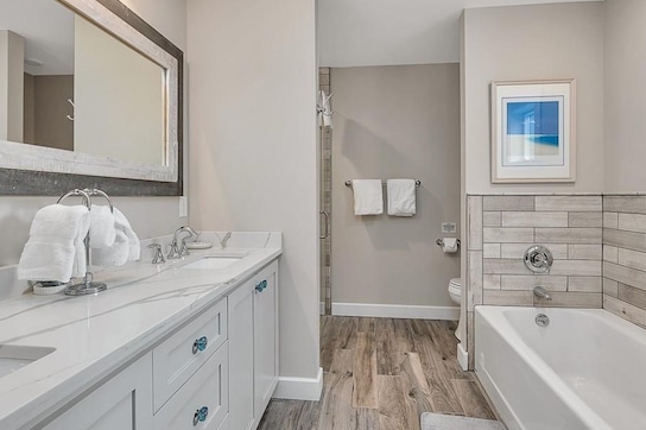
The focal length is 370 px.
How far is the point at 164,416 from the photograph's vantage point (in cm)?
94

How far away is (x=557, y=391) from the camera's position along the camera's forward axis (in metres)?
1.32

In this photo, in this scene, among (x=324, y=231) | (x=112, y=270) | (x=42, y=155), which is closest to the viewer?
(x=42, y=155)

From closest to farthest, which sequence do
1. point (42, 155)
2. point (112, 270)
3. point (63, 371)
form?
point (63, 371) → point (42, 155) → point (112, 270)

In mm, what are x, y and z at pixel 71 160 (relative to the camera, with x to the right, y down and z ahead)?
(-916, -196, 1382)

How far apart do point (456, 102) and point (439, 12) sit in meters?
1.15

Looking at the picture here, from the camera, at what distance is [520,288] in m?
2.45

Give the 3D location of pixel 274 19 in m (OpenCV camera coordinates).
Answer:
(-0.28, -1.14, 2.22)

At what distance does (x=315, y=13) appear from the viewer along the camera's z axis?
87.1 inches

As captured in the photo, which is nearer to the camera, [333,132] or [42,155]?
[42,155]

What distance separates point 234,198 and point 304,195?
1.40 feet

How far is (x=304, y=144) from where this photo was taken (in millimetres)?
2174

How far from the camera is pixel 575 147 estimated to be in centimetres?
240

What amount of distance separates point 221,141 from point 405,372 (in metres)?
1.93

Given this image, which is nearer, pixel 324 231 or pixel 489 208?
pixel 489 208

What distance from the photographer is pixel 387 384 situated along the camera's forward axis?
234cm

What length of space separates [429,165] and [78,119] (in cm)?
294

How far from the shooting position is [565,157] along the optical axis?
2407 millimetres

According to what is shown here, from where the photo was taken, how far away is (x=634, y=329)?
6.56 ft

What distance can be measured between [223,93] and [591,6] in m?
2.42

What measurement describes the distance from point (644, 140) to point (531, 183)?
0.61m

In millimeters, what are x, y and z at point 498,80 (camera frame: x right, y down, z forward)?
(1166, -894, 2478)

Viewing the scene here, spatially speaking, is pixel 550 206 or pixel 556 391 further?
pixel 550 206
